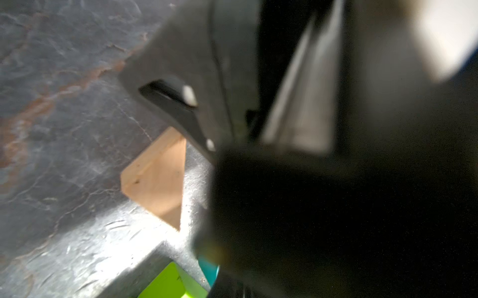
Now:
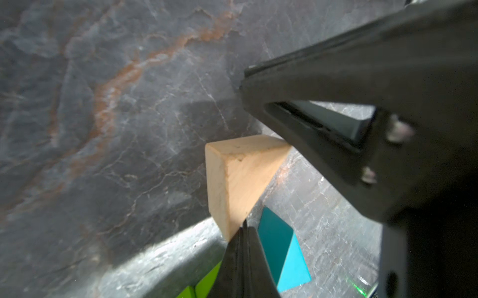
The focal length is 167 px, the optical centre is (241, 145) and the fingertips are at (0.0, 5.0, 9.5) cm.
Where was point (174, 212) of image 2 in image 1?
[103, 228]
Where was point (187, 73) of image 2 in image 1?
[104, 100]
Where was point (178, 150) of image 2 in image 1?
[102, 170]
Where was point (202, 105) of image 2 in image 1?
[124, 127]
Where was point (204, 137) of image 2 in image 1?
[129, 155]
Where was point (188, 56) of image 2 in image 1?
[103, 85]
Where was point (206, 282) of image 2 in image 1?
[147, 291]
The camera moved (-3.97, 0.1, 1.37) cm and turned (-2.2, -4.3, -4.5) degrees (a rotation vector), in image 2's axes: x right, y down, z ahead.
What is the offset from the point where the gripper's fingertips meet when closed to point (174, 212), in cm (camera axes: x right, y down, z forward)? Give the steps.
Match in image 1: (103, 228)
Lens distortion: small
Without the rotation = (103, 228) rotated by (2.2, 4.3, 4.5) degrees = (120, 206)
Disparity in x = 120 - 174 = -54 px
Pixels from centre = 120 - 241 = -121 px
Depth = (focal length * move right - pixels from centre * move ahead) / disparity = (167 * (-3.97) - (-121) * 1.37) / (-54) = (-662.99 - (-165.77)) / (-54) = -497.22 / (-54) = 9.2 cm
Right of the camera: about -3.7 cm
Down from the camera: about 3.5 cm
Offset = (right, down, depth) - fingertips = (-3.7, 3.5, 9.2) - (0.0, 5.0, 9.5) = (-3.7, -1.5, -0.3) cm
Between the fingers? maybe
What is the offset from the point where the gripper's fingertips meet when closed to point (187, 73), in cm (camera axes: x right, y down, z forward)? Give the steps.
Match in image 1: (104, 100)
Lens distortion: small
Without the rotation = (104, 100) rotated by (2.2, 4.3, 4.5) degrees = (126, 86)
Disparity in x = 126 - 187 = -61 px
Pixels from centre = 126 - 241 = -115 px
Depth = (focal length * move right - pixels from centre * move ahead) / disparity = (167 * (-3.97) - (-115) * 1.37) / (-61) = (-662.99 - (-157.55)) / (-61) = -505.44 / (-61) = 8.3 cm
Right of the camera: about -2.7 cm
Down from the camera: about -3.3 cm
Offset = (right, down, depth) - fingertips = (-2.7, -3.3, 8.3) - (0.0, 5.0, 9.5) = (-2.7, -8.3, -1.2) cm
Between the fingers? no
